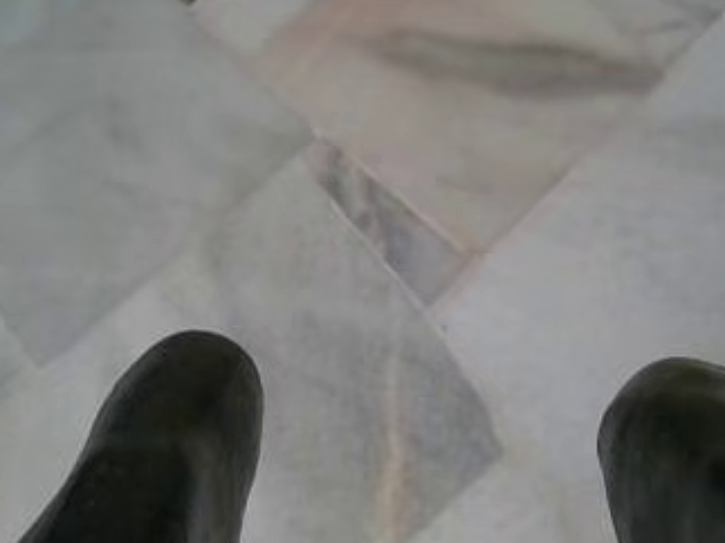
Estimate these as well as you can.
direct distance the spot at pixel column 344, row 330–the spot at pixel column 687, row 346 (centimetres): 25
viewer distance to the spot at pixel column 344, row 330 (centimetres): 70
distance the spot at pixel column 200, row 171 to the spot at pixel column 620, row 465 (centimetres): 74
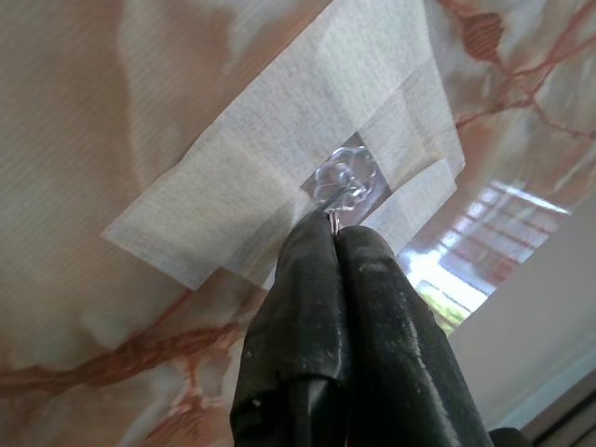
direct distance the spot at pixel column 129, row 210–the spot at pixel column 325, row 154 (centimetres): 6
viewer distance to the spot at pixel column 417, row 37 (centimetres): 11
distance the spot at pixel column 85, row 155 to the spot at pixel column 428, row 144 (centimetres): 11
